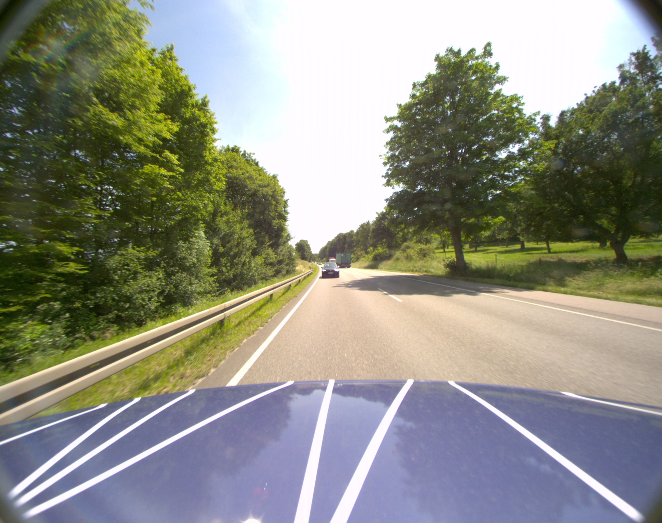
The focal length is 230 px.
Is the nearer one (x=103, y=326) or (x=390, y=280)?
(x=103, y=326)

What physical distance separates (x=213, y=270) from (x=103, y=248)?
6.23m

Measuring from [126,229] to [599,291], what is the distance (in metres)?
20.0

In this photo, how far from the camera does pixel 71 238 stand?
553 cm

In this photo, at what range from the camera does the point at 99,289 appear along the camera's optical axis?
6632 millimetres

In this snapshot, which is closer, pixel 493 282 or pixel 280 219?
pixel 493 282

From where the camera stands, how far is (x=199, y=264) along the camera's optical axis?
31.9ft

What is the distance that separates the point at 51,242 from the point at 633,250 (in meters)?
45.7

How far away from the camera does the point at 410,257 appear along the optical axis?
41.5 metres

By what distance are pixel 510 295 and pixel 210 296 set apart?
1404cm

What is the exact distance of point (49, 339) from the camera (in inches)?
176

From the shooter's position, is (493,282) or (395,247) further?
(395,247)

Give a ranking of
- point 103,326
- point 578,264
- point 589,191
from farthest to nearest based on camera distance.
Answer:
1. point 578,264
2. point 589,191
3. point 103,326

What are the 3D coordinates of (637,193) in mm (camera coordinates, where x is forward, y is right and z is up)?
(16001, 20993, 4843)

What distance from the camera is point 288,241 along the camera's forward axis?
74.6 ft

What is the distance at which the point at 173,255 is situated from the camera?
8.57 meters

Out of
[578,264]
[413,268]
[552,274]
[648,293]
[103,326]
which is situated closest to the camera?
[103,326]

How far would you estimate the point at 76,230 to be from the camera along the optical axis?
5435mm

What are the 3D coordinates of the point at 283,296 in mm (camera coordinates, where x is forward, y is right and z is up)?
(11466, -2391, -1575)

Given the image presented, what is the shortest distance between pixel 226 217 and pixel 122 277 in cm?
665

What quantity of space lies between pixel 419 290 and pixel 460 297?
2820 mm

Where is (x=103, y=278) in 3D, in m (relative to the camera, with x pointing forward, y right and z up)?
(5.88, -5.81, -0.36)

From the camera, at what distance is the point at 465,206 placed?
57.1 feet
